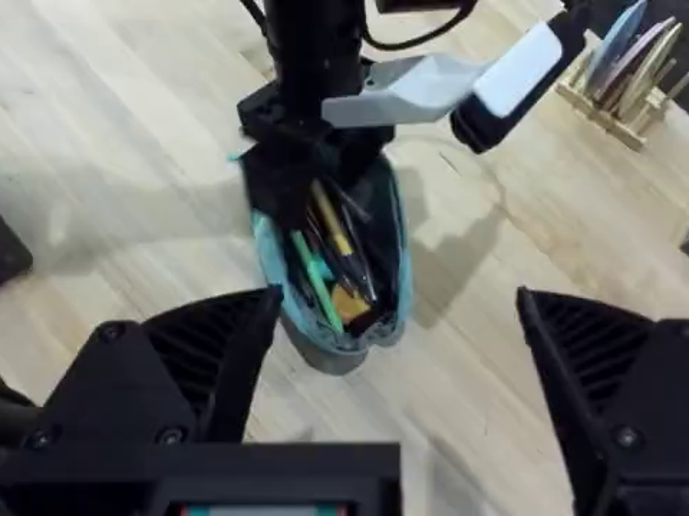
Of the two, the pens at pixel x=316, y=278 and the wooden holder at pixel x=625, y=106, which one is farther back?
The wooden holder.

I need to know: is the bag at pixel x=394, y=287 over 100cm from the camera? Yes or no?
No.

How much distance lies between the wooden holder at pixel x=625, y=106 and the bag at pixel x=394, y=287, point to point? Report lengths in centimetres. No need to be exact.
About 37cm.

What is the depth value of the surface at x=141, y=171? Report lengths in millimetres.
About 536mm.

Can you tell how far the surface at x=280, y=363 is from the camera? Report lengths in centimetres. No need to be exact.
About 48cm.

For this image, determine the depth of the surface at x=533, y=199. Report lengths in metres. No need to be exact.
About 0.57m.

